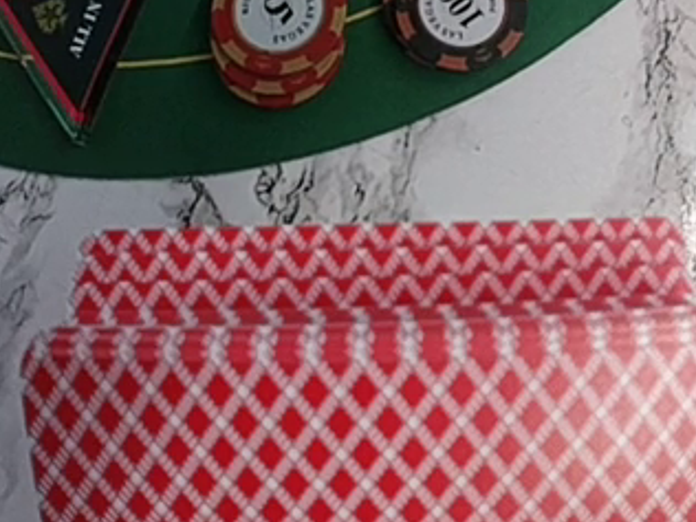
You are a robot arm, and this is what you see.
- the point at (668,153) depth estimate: 21.7 cm
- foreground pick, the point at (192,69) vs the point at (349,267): the point at (349,267)
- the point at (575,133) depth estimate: 21.9 cm
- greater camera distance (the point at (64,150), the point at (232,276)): the point at (64,150)
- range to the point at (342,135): 22.2 cm
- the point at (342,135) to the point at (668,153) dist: 10.3 cm
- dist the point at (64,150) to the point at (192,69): 5.0 cm
